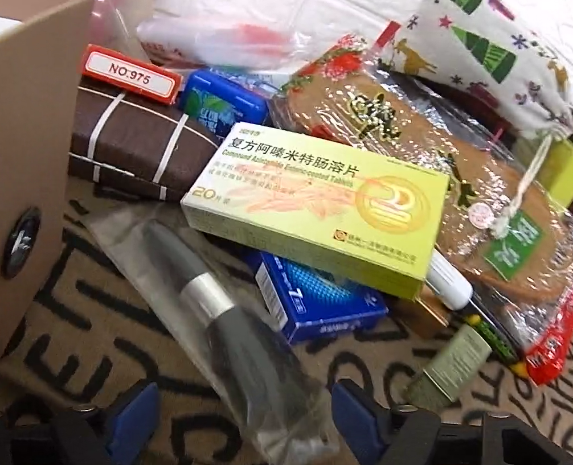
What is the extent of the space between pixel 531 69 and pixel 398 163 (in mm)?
121

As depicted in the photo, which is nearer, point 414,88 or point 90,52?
point 90,52

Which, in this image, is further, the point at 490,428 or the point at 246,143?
the point at 246,143

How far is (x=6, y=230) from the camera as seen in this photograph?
107 millimetres

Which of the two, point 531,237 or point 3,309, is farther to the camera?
point 531,237

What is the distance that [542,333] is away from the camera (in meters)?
0.229

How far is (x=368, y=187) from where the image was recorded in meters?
0.203

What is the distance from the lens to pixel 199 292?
174 mm

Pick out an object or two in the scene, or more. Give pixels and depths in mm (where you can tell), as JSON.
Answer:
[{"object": "blue box", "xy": [317, 299], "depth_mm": 197}, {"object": "brown pouch", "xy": [129, 145], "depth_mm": 207}, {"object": "red tag box", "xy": [132, 71], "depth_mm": 219}, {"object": "yellow-green medicine box", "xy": [317, 202], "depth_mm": 200}, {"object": "clear wrapper", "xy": [225, 322]}]

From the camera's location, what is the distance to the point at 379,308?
210 mm

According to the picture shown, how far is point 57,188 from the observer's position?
14.1 centimetres

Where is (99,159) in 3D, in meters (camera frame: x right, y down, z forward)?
(-0.096, -0.040, 0.206)

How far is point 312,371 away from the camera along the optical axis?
0.189 meters

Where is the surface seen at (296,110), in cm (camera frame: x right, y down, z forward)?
(0.7, -8.0, 27.0)

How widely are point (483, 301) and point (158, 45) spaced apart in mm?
285

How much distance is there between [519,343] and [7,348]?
27.7cm

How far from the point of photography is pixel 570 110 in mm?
247

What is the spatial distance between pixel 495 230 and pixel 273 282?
5.49 inches
